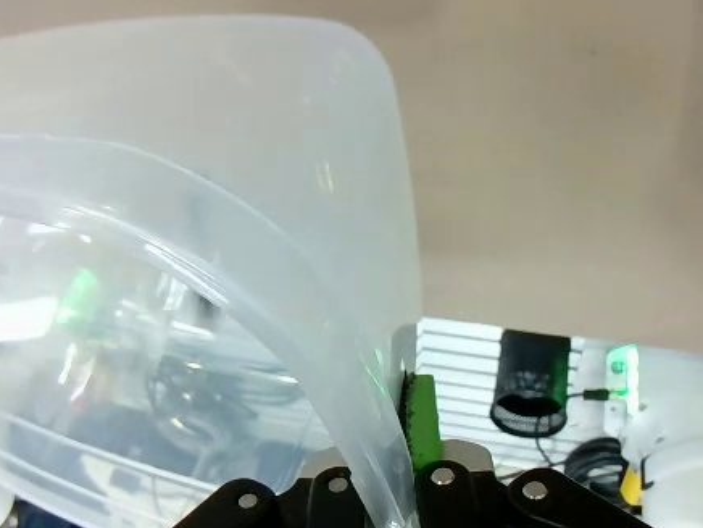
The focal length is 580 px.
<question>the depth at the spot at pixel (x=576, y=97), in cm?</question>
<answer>29.4 cm</answer>
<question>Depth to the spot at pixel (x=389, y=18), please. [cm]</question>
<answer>29.7 cm</answer>
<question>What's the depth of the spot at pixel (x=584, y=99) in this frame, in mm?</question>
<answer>293 mm</answer>
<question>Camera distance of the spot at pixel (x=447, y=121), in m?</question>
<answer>0.328 m</answer>
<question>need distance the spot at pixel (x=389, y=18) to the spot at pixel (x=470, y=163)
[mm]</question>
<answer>99 mm</answer>
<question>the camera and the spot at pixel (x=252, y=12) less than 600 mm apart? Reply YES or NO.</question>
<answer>YES</answer>
